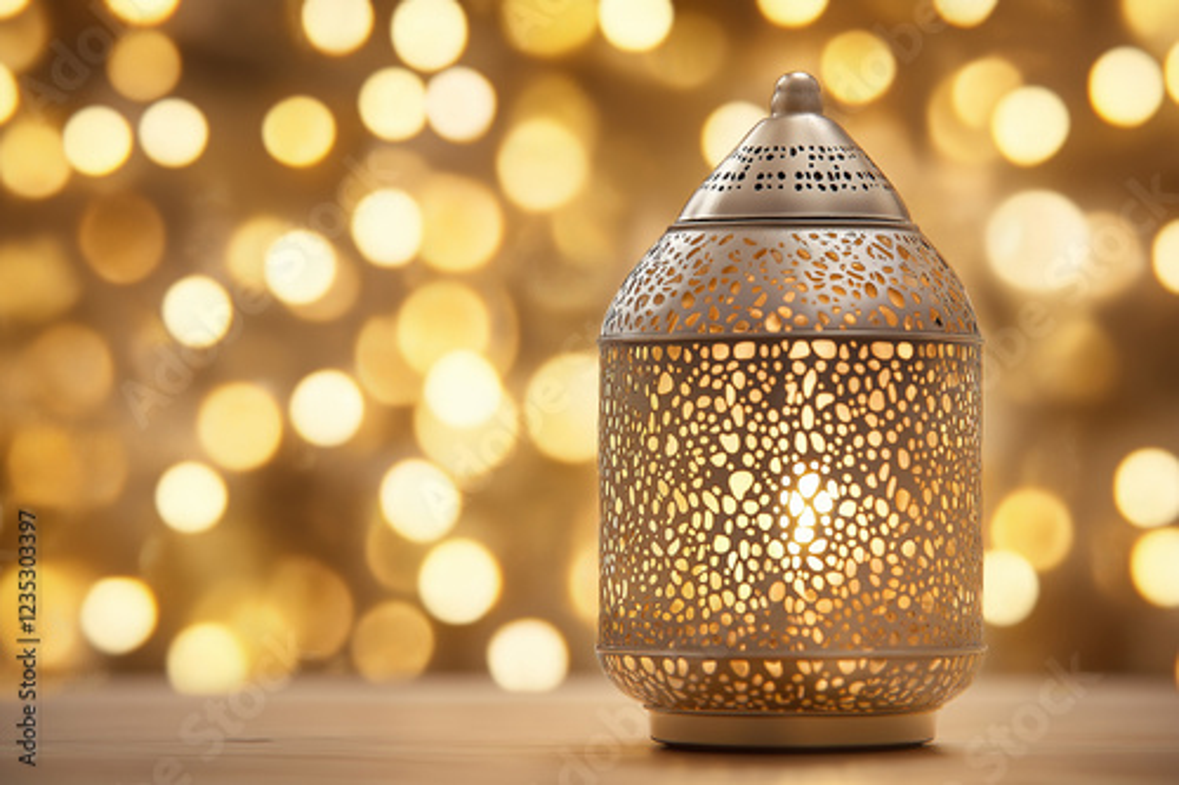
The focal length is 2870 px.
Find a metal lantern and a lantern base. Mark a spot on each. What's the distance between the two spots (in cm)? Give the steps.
Metal lantern: at (793, 456), depth ≈ 105.5 cm
Lantern base: at (791, 729), depth ≈ 106.4 cm
Offset in the image plane ≈ 10.2 cm
Depth offset = 106.4 - 105.5 = 0.9 cm
Straight-line distance = √(offset in the image plane² + depth offset²) = √(10.2² + 0.9²) = 10.2 cm
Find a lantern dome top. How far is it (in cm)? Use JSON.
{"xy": [791, 248], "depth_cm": 107.3}
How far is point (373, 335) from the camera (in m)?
1.509
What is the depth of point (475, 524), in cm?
150.9
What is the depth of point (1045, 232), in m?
1.487
